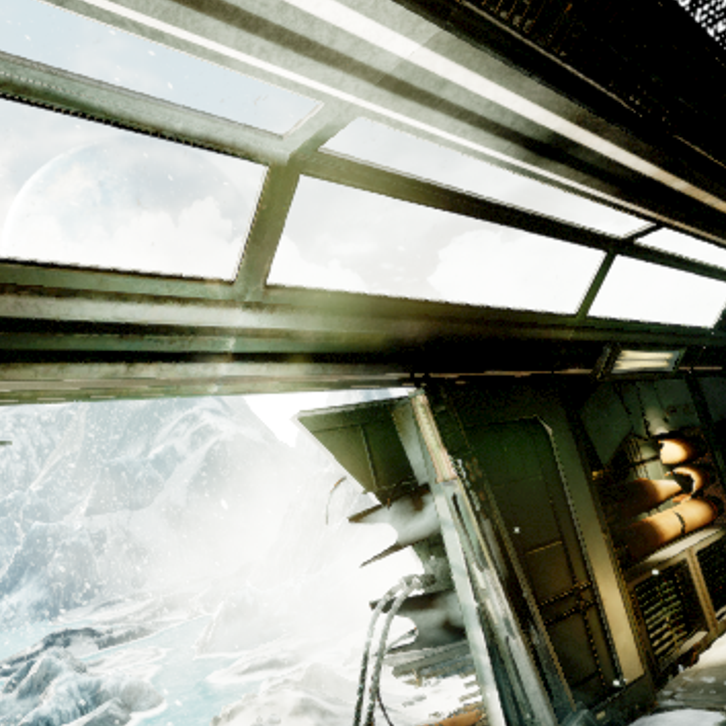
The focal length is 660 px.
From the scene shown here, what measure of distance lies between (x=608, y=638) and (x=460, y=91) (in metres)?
4.39

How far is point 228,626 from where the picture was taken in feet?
58.6

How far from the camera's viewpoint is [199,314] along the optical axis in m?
3.11

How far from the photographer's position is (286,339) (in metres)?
3.59

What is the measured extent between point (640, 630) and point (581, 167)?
404cm

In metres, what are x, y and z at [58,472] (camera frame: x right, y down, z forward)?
(-30.25, 10.75, 62.46)

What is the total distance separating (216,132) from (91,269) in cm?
78

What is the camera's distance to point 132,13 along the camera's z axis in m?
1.98

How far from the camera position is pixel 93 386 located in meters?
2.89

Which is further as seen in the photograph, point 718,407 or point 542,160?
point 718,407

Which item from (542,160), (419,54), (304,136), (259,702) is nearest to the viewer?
(419,54)

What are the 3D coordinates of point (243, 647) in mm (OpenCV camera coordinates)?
(-3216, 7418, 17130)

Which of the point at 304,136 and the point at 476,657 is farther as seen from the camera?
the point at 476,657

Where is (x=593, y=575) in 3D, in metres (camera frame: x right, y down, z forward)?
(1.80, 1.67, 5.44)

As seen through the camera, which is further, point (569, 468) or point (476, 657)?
point (569, 468)

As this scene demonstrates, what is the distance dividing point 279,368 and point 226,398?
7286cm

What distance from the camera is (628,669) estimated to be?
5.36m

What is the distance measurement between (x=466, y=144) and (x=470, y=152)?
105 mm

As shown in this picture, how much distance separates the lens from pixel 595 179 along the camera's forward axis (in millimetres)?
4193

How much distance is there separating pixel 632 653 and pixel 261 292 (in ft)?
14.1

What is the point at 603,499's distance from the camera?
245 inches

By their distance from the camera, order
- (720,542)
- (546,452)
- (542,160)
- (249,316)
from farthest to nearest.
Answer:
(720,542) → (546,452) → (542,160) → (249,316)

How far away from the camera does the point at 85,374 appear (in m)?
2.84
